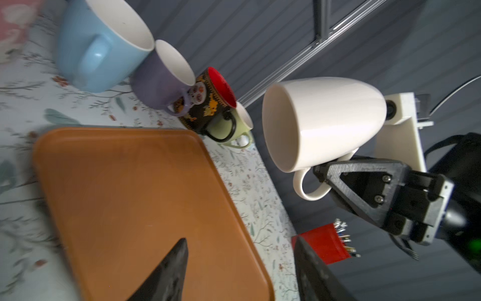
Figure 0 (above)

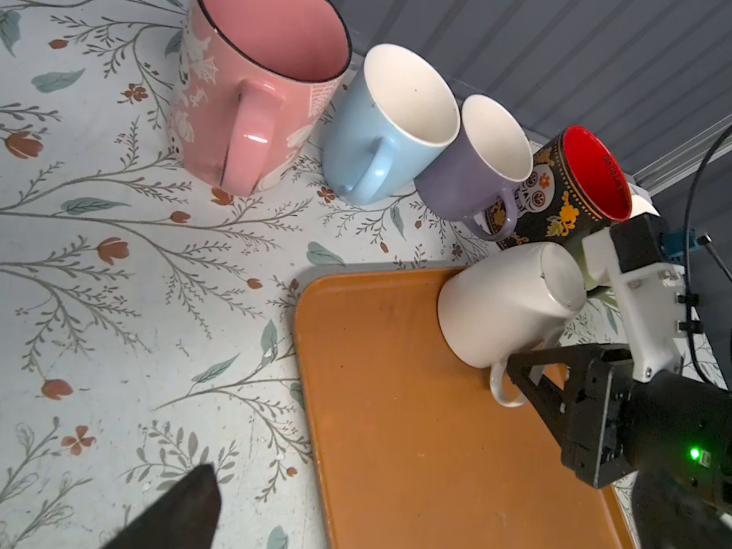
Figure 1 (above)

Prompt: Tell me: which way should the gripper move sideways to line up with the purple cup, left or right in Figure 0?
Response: left

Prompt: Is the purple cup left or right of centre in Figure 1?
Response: right

